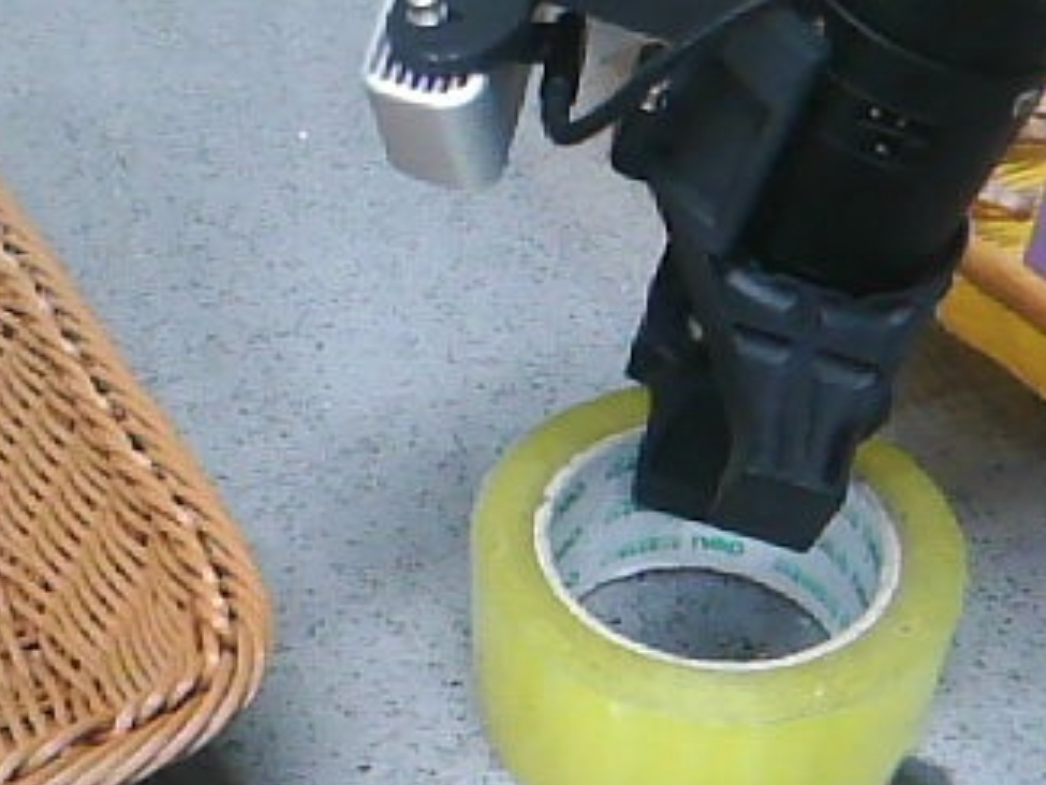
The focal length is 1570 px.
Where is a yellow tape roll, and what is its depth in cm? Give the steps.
Location: (687, 760)
Endpoints: (476, 583), (934, 687)
Apparent span = √((934 - 476)² + (687 - 583)²) = 470 px
True span ≈ 10.0 cm
Depth = focal length × true span / apparent span = 1570 × 10.0 / 470 = 33.4 cm
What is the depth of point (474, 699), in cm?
38.3
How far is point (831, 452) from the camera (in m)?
0.30
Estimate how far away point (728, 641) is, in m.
0.40
